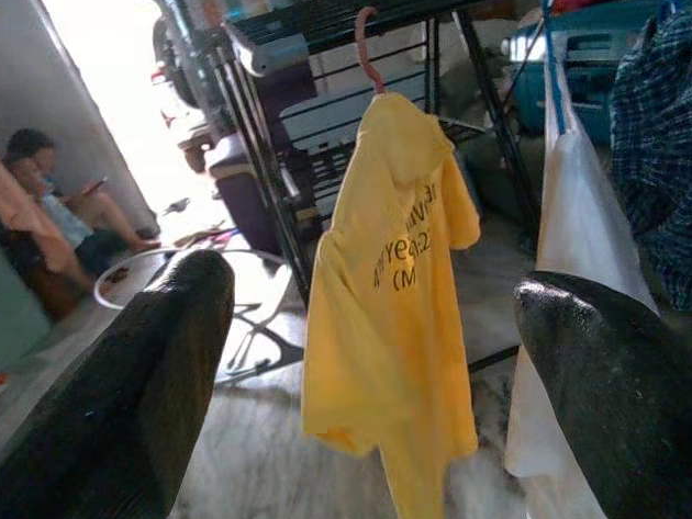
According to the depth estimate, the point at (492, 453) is 898 millimeters from the camera.
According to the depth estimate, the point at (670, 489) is 61 millimeters from the camera.
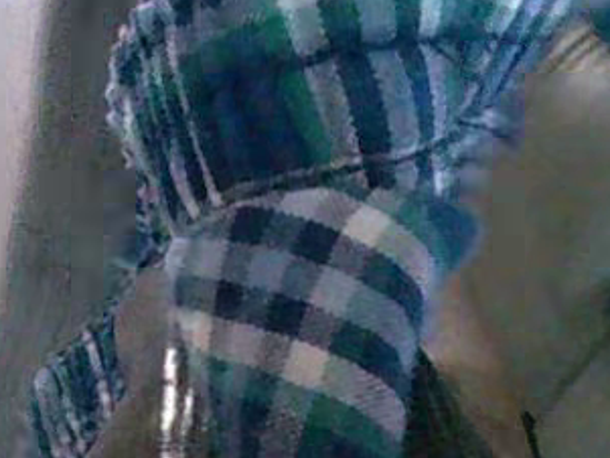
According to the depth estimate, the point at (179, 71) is 78 millimeters from the camera.
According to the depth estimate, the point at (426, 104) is 77 millimeters from the camera.
